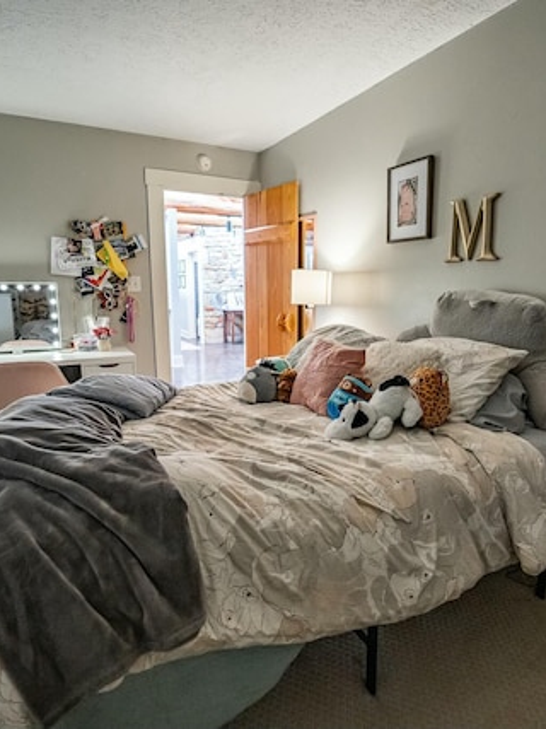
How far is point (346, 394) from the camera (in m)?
1.954
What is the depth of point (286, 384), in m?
2.334
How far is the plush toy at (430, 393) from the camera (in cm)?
176.4
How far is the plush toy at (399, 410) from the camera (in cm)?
174.2
